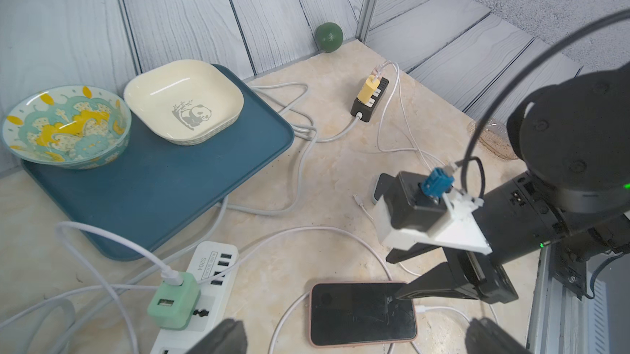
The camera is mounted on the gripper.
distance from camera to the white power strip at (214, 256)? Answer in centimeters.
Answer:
29.4 centimeters.
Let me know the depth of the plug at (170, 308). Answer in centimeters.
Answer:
21.7 centimeters.
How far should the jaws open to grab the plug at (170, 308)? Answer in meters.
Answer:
0.038 meters.
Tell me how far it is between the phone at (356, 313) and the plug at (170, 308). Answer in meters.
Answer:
0.208 meters.
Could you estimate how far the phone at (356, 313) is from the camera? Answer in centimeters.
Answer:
32.3 centimeters.
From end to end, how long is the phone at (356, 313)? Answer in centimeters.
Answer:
14.6 centimeters.
